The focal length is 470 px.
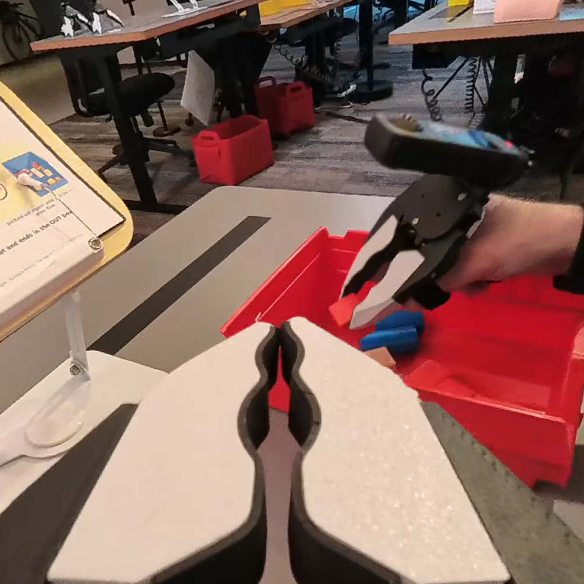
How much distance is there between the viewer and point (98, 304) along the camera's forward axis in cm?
69.3

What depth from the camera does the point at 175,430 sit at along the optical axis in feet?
0.276

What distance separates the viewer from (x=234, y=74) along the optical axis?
334.4 centimetres

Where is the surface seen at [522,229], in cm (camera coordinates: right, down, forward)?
(17.8, -4.4, 38.1)

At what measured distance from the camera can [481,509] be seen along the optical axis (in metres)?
0.069

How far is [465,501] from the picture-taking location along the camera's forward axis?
0.071 metres

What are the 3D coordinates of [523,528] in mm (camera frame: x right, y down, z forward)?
(34, 35, 66)

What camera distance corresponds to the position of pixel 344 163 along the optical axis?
10.096 feet

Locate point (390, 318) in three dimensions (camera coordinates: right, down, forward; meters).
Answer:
(0.108, 0.033, 0.524)

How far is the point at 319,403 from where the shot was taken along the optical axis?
3.63 inches

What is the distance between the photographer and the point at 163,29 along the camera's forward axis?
88.98 inches

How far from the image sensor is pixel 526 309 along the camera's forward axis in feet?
1.601
